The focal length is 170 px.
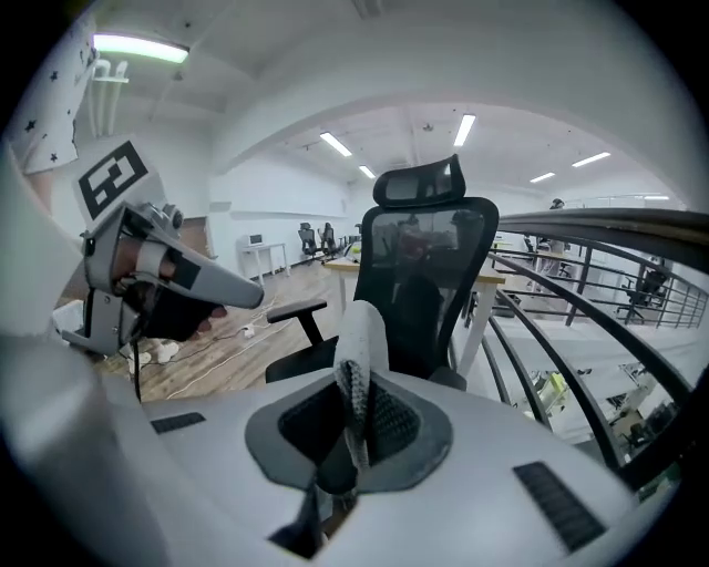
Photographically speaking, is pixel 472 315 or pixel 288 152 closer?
pixel 472 315

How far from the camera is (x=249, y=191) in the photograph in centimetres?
279.7

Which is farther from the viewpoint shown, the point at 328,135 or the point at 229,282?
the point at 328,135

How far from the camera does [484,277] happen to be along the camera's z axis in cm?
53.6

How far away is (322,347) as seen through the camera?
0.66 metres

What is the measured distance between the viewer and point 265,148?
5.573 ft

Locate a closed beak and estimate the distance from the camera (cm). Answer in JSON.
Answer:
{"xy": [238, 294], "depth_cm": 11.4}

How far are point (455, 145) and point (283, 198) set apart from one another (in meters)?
4.17

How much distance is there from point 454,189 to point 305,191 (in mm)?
4849

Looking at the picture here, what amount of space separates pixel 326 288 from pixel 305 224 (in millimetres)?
2472

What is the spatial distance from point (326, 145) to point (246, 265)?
3.47m

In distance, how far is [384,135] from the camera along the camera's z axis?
3.30m

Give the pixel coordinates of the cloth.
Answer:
(362,356)

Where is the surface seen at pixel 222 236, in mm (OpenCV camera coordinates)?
(-2409, -883, 2466)

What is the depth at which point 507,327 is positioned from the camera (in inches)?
46.88

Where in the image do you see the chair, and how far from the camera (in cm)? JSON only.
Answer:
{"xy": [427, 267], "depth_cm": 48.7}

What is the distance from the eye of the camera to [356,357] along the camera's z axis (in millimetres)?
89

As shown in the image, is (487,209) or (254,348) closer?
(487,209)

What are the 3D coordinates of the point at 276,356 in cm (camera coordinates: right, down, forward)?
(-64.8, 57.6, 122.4)

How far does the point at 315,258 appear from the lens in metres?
5.09
